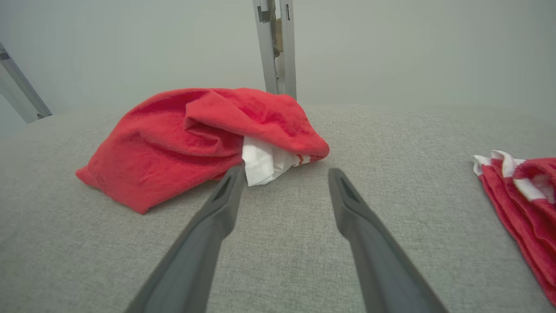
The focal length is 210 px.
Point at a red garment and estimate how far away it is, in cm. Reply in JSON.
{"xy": [172, 144], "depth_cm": 18.8}
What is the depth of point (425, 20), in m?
0.505
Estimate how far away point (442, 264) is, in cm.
14.5
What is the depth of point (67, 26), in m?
0.654
